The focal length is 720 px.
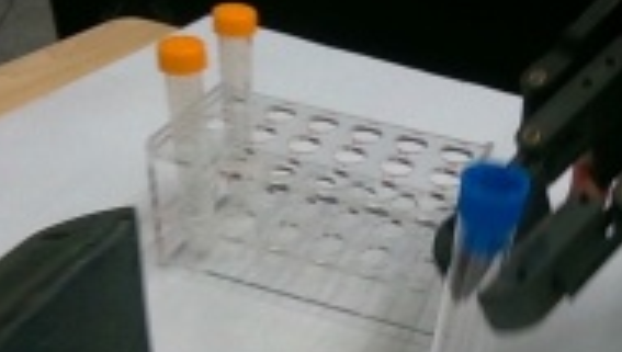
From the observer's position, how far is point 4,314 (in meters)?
0.07

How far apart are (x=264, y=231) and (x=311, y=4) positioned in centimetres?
91.6

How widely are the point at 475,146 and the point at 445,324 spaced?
0.19m

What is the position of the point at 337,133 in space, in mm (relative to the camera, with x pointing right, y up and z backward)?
(15, 21, -369)

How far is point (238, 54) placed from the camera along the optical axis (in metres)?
0.37

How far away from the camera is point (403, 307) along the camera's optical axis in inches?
13.24

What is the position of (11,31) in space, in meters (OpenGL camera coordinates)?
(-0.849, 0.413, -2.207)

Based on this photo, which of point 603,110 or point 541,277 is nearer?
point 541,277

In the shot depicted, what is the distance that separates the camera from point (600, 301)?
1.200 feet

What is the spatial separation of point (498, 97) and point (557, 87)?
14.55 inches

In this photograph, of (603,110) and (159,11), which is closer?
(603,110)

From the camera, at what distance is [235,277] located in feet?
1.23

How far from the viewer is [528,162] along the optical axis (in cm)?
20.2

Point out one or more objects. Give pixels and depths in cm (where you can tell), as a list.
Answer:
- blue-capped test tube (465, 314): 18.4 cm
- clear plastic rack (324, 205)

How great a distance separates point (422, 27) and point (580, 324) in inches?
30.95

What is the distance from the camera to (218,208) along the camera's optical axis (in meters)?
0.35

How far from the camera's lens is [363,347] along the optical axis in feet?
1.10

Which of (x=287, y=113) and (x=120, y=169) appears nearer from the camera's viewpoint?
(x=287, y=113)
